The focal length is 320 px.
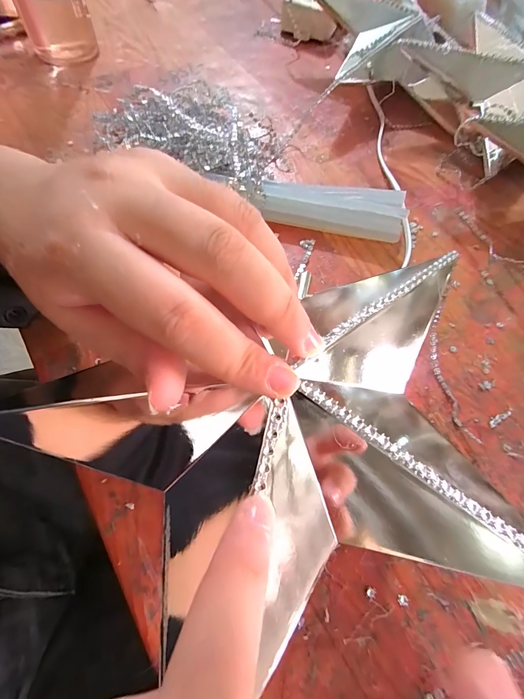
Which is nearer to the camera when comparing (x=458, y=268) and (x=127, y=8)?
(x=458, y=268)

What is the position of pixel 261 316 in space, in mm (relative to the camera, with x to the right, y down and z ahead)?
(0, -11, 102)

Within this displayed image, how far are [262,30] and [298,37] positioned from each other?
5.2cm

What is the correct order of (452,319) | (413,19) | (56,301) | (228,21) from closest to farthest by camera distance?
(56,301) < (452,319) < (413,19) < (228,21)

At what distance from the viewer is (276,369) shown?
0.107m

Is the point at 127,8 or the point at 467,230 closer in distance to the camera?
the point at 467,230

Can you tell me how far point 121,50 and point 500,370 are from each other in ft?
1.791

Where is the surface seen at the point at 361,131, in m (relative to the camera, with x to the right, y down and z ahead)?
(0.111, -0.243, 0.353)

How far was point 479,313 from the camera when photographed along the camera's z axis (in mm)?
258

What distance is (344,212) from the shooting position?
0.273m

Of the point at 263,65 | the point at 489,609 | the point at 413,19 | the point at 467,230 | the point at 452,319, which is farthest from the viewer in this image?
the point at 263,65

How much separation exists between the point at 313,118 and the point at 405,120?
0.106 metres

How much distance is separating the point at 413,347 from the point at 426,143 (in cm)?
31.8

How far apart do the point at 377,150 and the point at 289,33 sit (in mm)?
238

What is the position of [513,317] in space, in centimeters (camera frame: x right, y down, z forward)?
(20.5, -2.6, 25.9)

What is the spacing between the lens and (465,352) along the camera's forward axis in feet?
0.796

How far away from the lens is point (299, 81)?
394mm

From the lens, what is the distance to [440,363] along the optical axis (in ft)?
0.773

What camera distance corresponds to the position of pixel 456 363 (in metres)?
0.238

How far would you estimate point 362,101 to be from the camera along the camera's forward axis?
36.5cm

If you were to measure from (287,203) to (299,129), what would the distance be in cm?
12.1

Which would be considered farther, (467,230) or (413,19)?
(413,19)

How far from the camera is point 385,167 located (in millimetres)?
331
